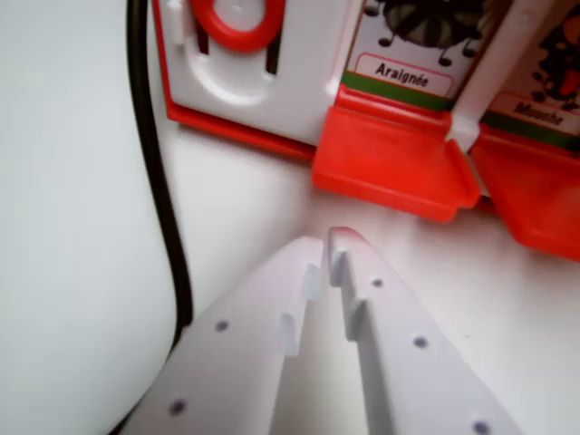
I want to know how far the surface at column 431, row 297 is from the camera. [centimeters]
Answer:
approximately 8.9 cm
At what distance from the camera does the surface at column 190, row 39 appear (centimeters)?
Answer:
approximately 7.0 cm
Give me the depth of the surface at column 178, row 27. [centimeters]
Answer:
approximately 6.3 cm
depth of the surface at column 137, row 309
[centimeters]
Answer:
approximately 9.2 cm
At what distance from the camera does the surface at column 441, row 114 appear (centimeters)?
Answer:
approximately 7.0 cm
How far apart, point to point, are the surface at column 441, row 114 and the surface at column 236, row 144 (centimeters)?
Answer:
approximately 5.4 cm
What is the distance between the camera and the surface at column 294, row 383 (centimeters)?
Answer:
approximately 9.0 cm
